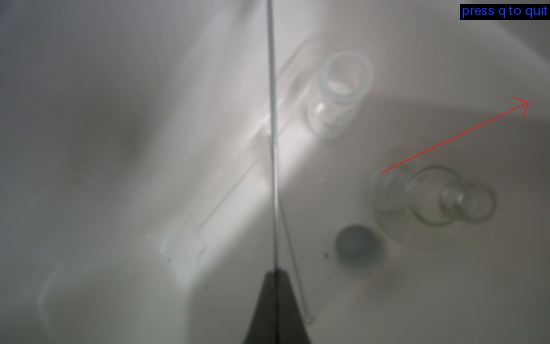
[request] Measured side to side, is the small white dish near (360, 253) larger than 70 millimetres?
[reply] no
